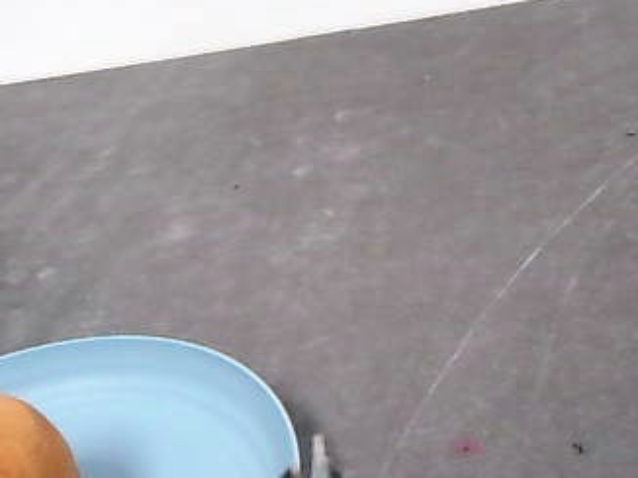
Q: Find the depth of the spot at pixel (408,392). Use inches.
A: 13.3in
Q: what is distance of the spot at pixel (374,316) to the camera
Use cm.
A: 38.8cm
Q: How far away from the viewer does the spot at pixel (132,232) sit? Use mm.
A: 509mm
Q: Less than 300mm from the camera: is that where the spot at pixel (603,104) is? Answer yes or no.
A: no
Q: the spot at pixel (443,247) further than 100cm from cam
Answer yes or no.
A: no
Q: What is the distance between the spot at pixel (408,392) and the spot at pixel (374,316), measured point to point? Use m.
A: 0.056m
